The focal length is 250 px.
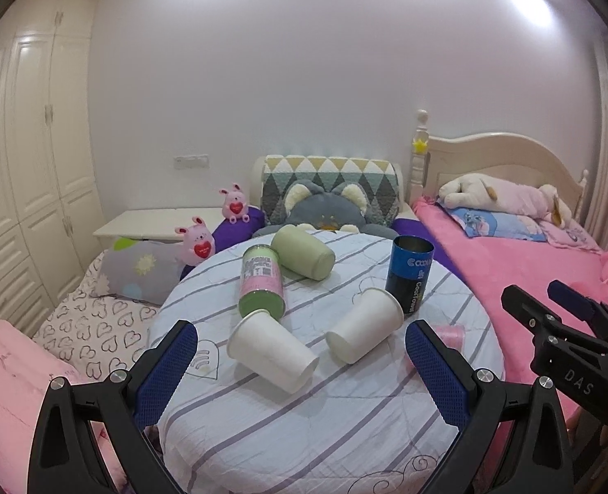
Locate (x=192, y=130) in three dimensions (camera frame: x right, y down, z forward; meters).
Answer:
(-0.656, -0.694, 1.279)

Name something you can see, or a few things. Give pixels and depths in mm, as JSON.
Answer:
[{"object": "striped cloth", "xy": [305, 438], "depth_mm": 202}, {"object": "cat cushion", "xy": [325, 213], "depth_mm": 1064}, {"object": "white side table", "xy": [157, 222], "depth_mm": 1357}, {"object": "green cup", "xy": [303, 252], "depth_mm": 441}, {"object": "pink-and-green can", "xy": [261, 281], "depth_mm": 343}]

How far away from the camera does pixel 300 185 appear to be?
111.9 cm

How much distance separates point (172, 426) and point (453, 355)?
0.28m

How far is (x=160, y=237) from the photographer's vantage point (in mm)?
1202

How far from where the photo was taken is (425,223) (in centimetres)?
111.4

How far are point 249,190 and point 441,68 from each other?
1308mm

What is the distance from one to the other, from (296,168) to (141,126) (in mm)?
1099

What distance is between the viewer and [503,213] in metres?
1.03

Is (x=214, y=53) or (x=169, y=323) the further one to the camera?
(x=214, y=53)

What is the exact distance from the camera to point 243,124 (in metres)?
1.25

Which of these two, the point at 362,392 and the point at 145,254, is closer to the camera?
the point at 362,392

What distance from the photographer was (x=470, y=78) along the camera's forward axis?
0.96m

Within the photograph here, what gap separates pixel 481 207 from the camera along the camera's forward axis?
3.406 ft

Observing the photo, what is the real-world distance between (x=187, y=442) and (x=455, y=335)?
323mm

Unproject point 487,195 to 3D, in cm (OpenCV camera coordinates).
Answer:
(94.0, -26.2, 102.4)

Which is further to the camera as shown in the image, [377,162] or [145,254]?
[377,162]

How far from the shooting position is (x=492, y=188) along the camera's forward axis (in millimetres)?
1033
